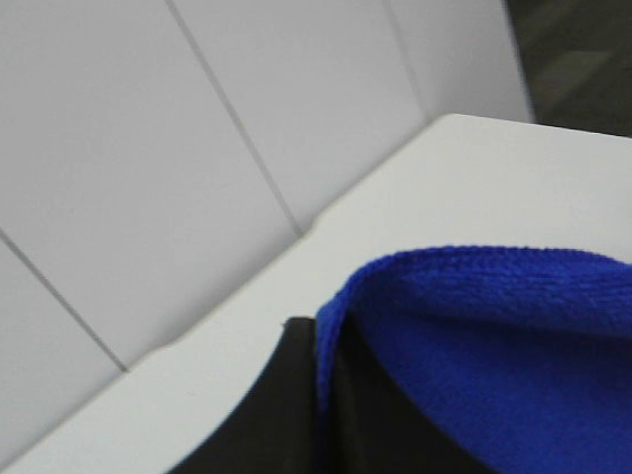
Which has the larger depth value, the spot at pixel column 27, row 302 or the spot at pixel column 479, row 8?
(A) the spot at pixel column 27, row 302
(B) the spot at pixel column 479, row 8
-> B
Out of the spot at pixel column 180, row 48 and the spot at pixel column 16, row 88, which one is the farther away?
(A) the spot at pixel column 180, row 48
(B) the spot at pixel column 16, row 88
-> A
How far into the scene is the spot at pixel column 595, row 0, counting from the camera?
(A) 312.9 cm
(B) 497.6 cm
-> A
